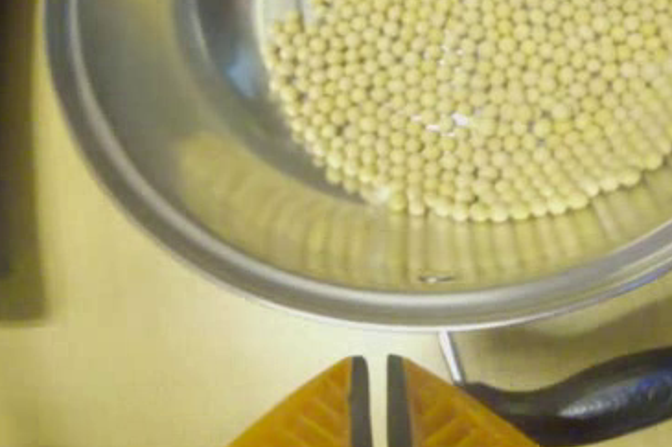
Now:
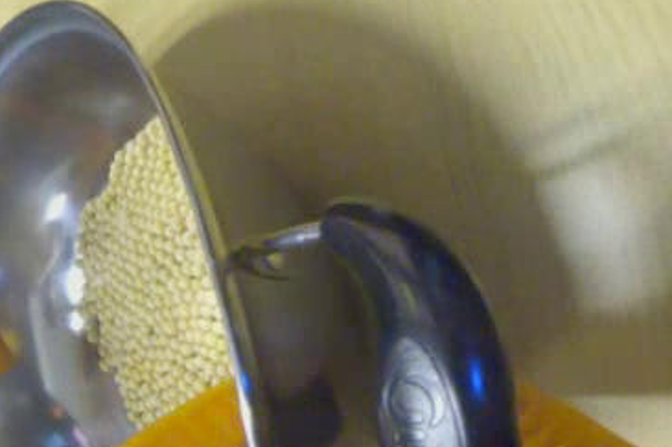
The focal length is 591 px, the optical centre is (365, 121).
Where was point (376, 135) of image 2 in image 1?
out of view
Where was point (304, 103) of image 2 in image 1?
out of view
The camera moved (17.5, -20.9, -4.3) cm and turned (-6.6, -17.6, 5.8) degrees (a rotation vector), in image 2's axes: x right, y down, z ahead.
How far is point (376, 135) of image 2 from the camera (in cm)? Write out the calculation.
Match in image 1: out of view, so can't triangulate
Depth by eye ≈ 19.7 cm
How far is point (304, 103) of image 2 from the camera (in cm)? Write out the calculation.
Match in image 1: out of view, so can't triangulate
Depth by eye ≈ 21.8 cm
